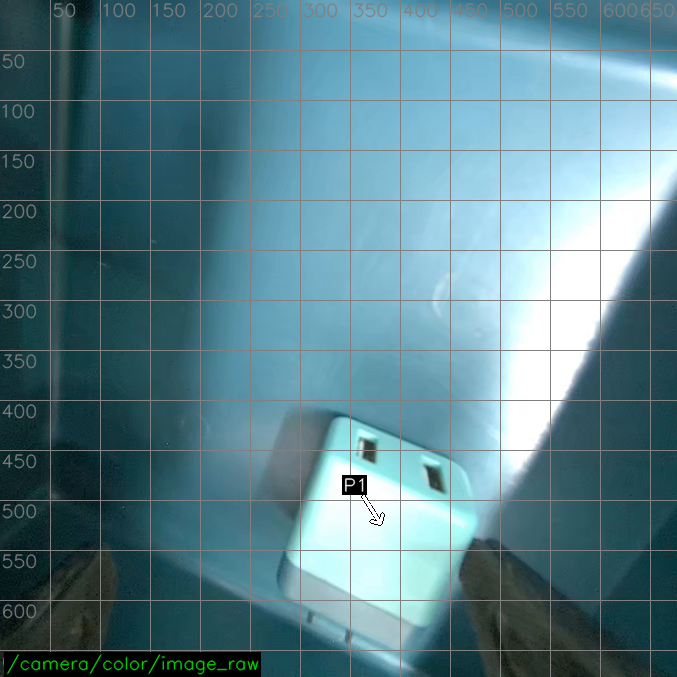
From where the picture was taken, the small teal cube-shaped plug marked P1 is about 9 centimeters away.
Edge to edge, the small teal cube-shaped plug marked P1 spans 4 centimeters.
